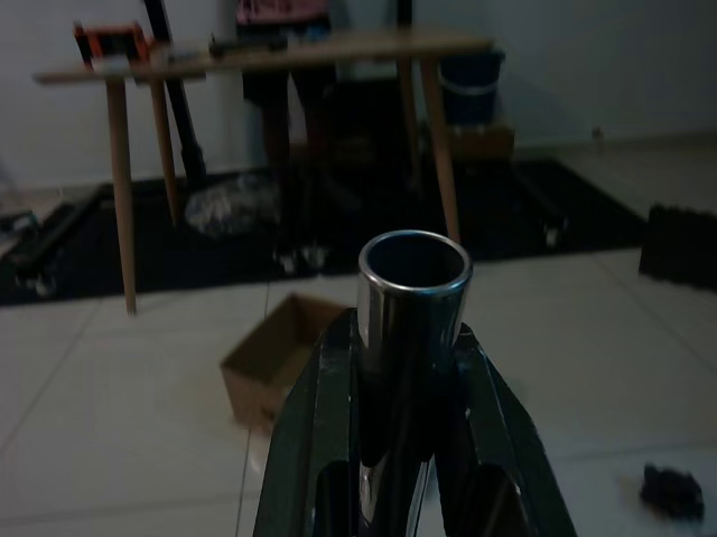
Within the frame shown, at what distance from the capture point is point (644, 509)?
0.801m

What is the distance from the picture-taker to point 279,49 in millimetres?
1117

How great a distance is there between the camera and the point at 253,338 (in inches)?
39.26

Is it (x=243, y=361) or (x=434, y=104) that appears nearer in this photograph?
(x=243, y=361)

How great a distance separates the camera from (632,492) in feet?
2.710

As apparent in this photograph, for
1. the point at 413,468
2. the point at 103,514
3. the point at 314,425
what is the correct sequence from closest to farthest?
1. the point at 314,425
2. the point at 413,468
3. the point at 103,514

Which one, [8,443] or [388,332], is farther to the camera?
[8,443]

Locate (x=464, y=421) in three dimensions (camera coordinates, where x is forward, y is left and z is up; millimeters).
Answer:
(74, -17, -25)

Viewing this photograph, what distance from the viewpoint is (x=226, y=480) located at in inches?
35.18

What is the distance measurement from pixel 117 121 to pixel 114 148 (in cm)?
6.8

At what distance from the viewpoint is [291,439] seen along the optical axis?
0.220 ft

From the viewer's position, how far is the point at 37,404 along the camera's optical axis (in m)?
1.083

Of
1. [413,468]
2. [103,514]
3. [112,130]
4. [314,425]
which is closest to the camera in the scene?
[314,425]

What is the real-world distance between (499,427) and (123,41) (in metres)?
1.287

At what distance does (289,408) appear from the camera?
0.073 metres

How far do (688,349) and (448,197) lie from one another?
2.359 ft

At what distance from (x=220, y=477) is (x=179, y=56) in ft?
3.158

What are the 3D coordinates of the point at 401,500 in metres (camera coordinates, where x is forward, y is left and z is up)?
(0.092, -0.008, -0.047)

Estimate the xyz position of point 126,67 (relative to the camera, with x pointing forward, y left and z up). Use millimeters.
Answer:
(1035, 540, 461)

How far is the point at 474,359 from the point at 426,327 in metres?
0.019

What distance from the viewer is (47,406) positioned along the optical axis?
3.538ft

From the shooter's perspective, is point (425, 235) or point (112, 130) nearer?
point (425, 235)
